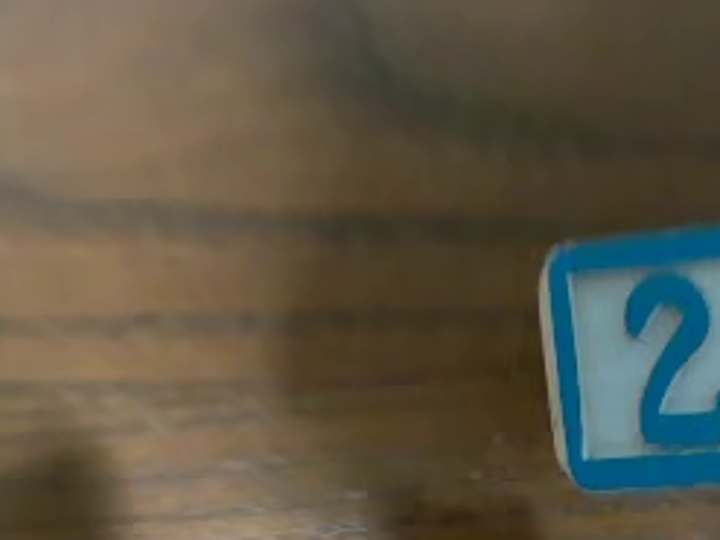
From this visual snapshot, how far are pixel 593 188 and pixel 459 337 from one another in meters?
0.031

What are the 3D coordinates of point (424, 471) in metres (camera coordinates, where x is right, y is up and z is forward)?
(0.010, -0.031, 0.146)

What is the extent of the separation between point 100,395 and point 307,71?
0.064 meters

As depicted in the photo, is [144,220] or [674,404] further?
[144,220]

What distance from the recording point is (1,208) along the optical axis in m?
0.162

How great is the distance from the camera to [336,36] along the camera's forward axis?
0.158 metres

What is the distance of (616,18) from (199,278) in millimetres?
77

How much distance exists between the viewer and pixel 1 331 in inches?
6.27

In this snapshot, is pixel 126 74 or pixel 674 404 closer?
pixel 674 404

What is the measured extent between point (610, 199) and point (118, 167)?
0.264 feet

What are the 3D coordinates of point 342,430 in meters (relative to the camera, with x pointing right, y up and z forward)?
(-0.003, -0.026, 0.149)

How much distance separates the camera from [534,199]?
0.149m

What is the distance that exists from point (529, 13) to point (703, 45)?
27 millimetres

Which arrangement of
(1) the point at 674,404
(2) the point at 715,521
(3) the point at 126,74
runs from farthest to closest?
(3) the point at 126,74, (2) the point at 715,521, (1) the point at 674,404

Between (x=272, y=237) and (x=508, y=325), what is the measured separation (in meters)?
0.040

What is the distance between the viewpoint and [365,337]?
15.0 centimetres

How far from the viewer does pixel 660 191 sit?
0.482 ft

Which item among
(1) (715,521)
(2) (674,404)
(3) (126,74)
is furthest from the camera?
(3) (126,74)

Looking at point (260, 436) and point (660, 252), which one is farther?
point (260, 436)

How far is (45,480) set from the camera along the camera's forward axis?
15.5 centimetres

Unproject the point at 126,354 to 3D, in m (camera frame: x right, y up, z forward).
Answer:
(-0.039, -0.014, 0.156)

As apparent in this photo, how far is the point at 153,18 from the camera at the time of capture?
163mm

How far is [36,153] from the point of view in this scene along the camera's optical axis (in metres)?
0.163
